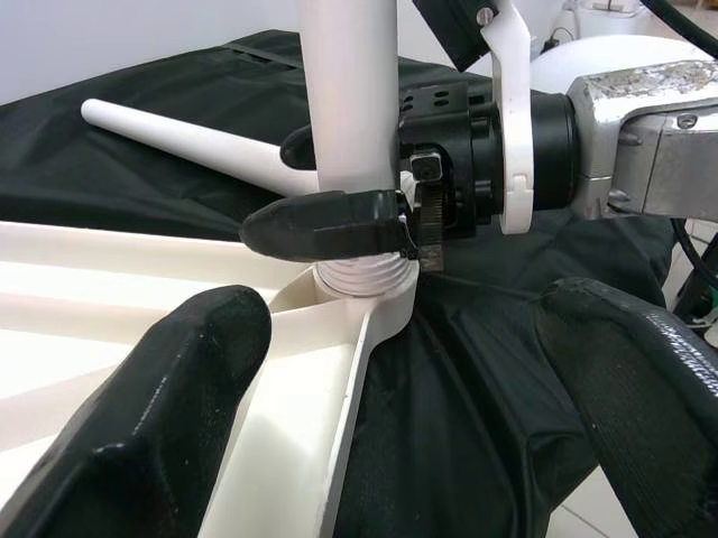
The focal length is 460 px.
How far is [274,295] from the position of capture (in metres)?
0.199

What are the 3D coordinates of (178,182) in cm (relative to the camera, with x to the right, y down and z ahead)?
(-11.3, -5.4, 27.2)

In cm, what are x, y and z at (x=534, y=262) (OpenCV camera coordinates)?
(8.7, -0.4, 22.7)

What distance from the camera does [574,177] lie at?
155 millimetres

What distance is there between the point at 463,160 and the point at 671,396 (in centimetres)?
10.2

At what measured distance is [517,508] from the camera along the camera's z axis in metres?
0.137

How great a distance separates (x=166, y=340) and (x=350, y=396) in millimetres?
92

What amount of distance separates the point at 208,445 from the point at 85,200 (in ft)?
0.772

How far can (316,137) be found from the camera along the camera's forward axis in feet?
0.518

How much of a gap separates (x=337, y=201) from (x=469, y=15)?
0.231ft

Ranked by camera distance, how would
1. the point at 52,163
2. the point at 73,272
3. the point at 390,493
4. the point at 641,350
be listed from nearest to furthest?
the point at 641,350 < the point at 390,493 < the point at 73,272 < the point at 52,163

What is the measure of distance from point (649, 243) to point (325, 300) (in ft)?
0.603

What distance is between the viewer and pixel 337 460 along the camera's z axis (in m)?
0.139

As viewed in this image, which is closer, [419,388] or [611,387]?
[611,387]

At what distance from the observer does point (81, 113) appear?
0.345 metres

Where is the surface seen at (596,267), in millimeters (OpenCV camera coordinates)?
(119, -1, 228)

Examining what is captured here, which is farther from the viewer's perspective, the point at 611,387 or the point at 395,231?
the point at 395,231

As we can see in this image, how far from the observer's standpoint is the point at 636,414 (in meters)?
0.069

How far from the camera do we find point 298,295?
0.639 feet

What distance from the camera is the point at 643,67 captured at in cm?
14.9

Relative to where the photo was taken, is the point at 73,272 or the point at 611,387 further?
the point at 73,272

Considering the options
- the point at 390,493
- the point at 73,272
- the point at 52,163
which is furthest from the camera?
the point at 52,163
